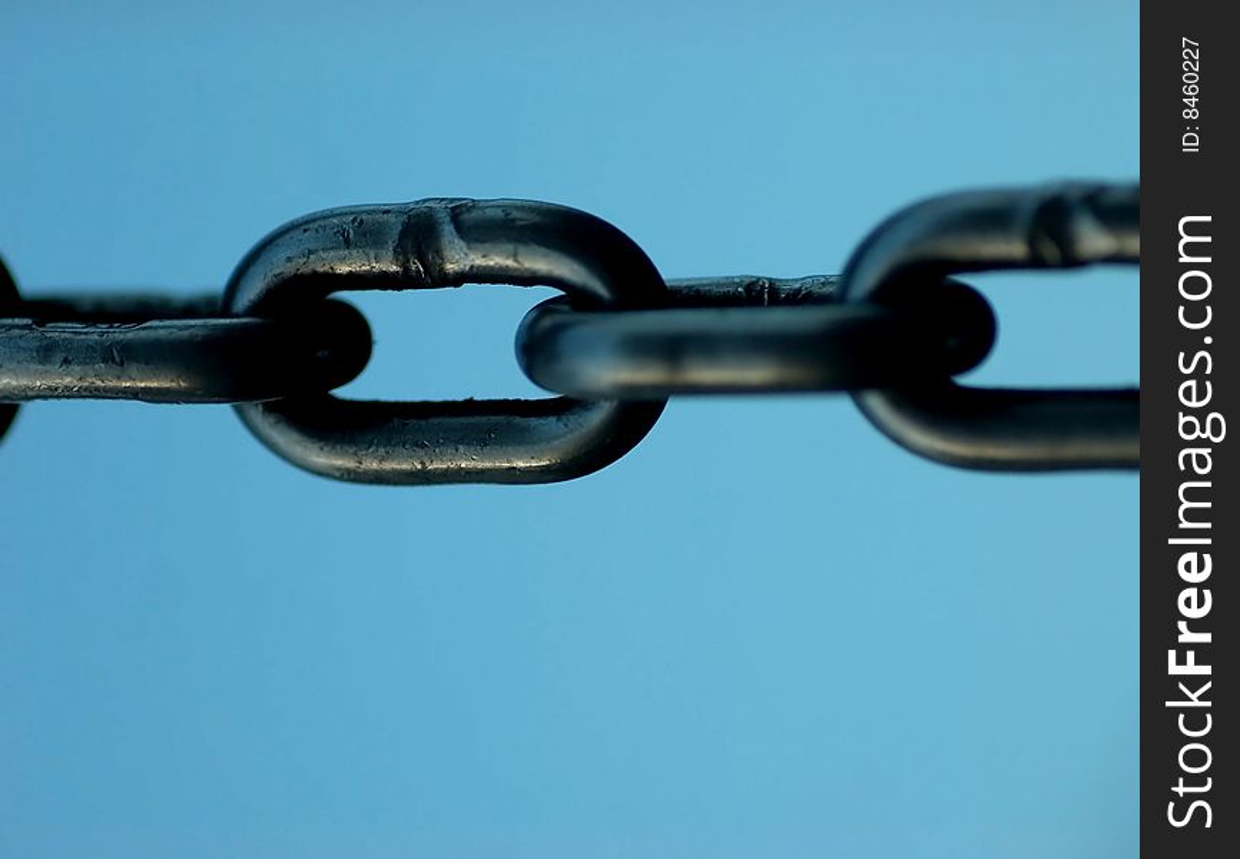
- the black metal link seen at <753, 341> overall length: 4.2 centimeters
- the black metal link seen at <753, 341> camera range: 17.7 centimeters
